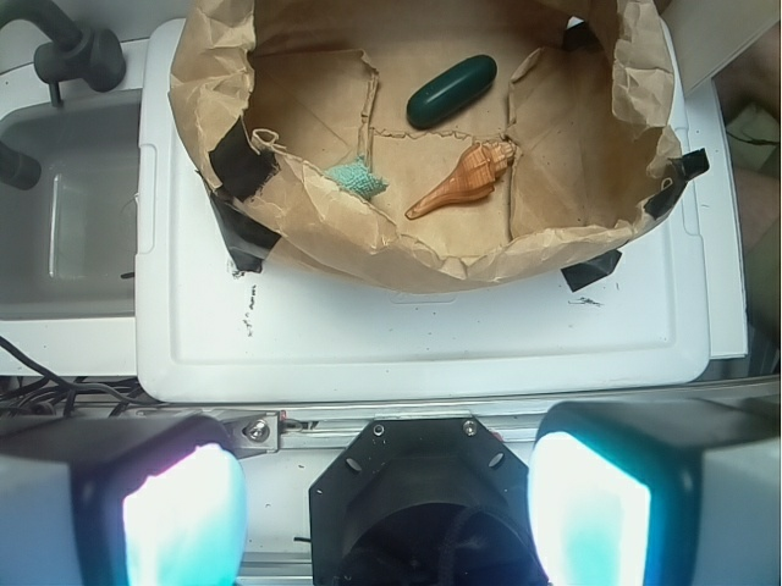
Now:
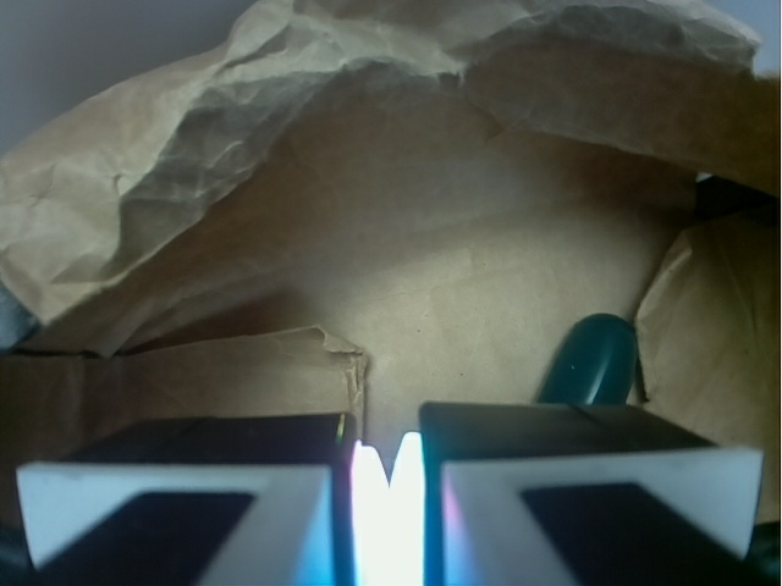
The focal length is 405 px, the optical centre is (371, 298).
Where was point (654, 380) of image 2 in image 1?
[514, 116]
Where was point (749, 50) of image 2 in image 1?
out of view
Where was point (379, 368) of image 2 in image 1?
[384, 88]
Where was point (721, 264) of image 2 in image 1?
[567, 74]
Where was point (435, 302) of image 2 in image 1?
[419, 63]
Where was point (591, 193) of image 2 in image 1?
[511, 27]
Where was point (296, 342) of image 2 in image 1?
[346, 65]
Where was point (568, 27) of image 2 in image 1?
out of view
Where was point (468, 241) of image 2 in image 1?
[442, 37]
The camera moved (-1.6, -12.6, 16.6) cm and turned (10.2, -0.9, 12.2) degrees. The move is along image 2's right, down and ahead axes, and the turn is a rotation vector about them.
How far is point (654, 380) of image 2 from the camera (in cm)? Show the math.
In image 1: (514, 116)
Lens distortion: too large to triangulate
Estimated depth ≈ 13.9 cm
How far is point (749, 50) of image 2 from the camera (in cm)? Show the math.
In image 1: out of view, so can't triangulate
Estimated depth ≈ 6.8 cm
